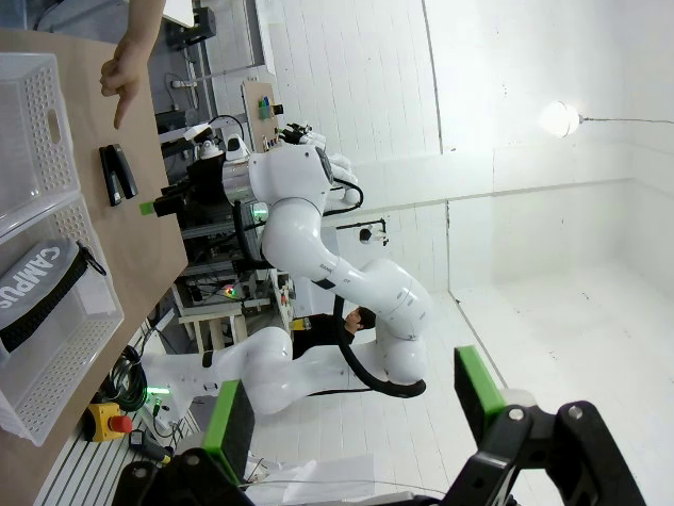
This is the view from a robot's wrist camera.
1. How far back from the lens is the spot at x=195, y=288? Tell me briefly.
In camera coordinates, the spot at x=195, y=288 has a depth of 2.852 meters.
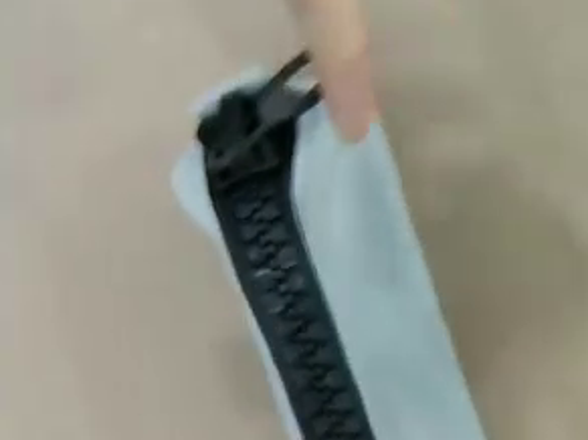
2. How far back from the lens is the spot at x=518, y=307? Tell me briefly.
In camera coordinates, the spot at x=518, y=307 has a depth of 0.301 meters.
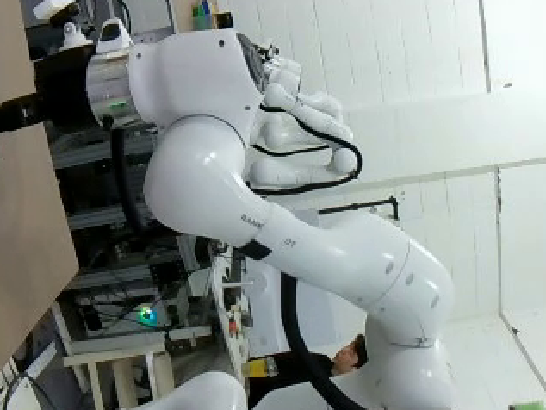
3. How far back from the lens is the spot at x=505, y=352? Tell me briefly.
In camera coordinates, the spot at x=505, y=352 has a depth of 4.267 meters.
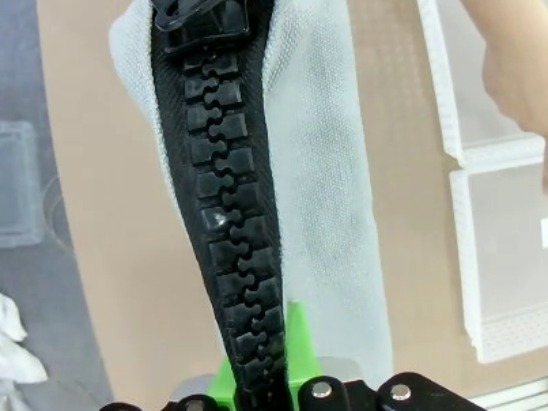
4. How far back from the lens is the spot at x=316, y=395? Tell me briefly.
In camera coordinates, the spot at x=316, y=395 has a depth of 0.104 meters.
